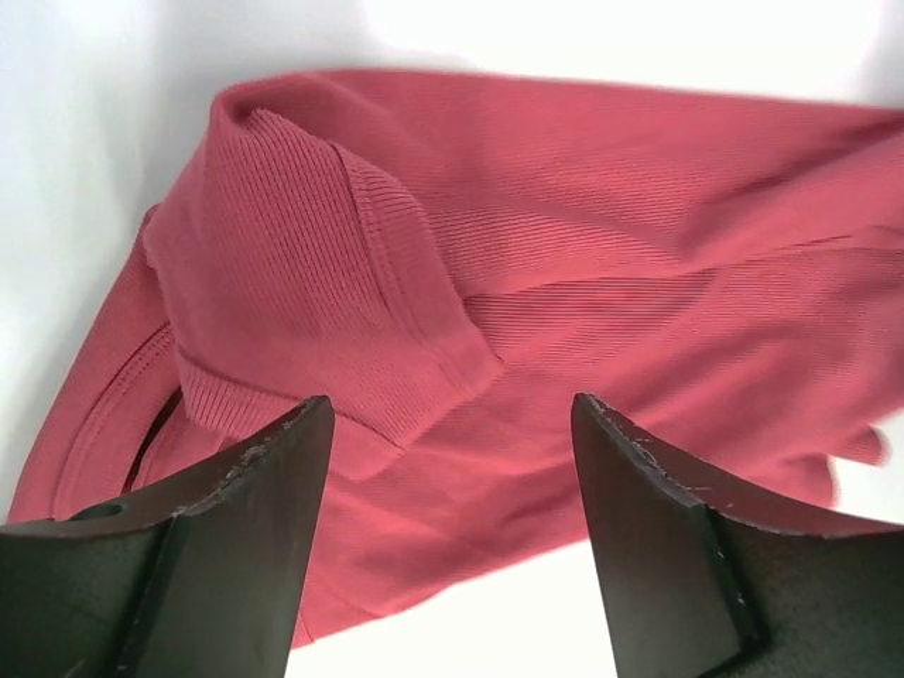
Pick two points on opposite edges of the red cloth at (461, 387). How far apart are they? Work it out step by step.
Actual size ~ 21.1 cm
Endpoints: (451, 582), (477, 77)
Size in the image = sqrt((477 - 451)**2 + (582 - 77)**2) = 506 px
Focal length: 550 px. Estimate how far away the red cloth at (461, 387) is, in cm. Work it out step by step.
Depth = focal length * actual size / size in the image = 550 * 21.1 / 506 = 22.9 cm
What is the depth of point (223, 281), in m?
0.165
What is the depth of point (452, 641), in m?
0.279
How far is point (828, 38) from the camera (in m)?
0.233
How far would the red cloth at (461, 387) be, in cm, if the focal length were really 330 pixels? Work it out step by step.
Depth = focal length * actual size / size in the image = 330 * 21.1 / 506 = 13.8 cm
